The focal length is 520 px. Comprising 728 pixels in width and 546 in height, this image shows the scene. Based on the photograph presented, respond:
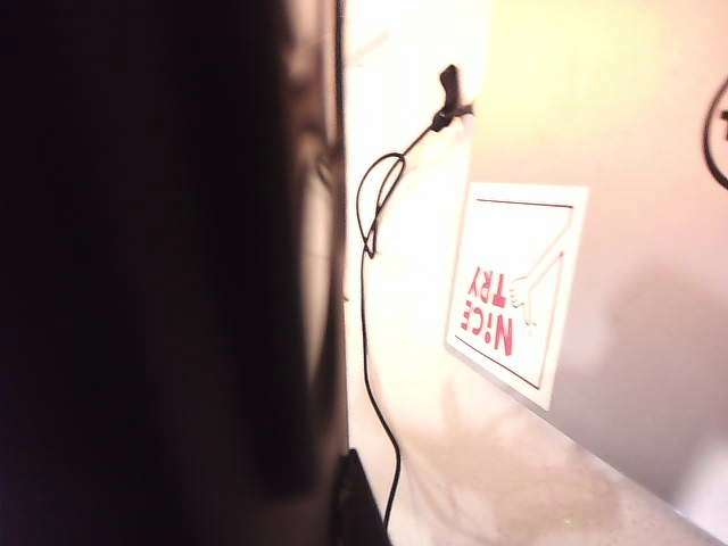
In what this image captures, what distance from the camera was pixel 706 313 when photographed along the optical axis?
0.148m

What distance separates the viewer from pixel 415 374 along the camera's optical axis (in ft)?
1.247

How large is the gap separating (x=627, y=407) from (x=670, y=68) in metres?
0.111

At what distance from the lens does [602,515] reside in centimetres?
20.6

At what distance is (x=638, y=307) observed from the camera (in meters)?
0.171

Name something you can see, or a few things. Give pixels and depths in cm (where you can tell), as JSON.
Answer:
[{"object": "thin black cable", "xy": [364, 330]}, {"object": "glossy pale counter", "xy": [427, 228], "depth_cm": 38.0}]

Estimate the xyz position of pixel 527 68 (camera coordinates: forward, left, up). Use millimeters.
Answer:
(240, -72, 94)

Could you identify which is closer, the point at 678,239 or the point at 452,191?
the point at 678,239

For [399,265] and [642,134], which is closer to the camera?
[642,134]

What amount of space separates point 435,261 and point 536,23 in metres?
0.168

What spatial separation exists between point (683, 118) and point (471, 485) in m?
0.222

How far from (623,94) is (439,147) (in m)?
0.193

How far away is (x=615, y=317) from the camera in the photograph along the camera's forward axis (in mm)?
180

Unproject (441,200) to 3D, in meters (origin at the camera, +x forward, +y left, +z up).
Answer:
(0.361, -0.050, 0.049)

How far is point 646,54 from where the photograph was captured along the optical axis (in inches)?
6.90

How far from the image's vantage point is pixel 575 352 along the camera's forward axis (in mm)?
198

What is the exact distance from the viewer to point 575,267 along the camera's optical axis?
0.201 meters
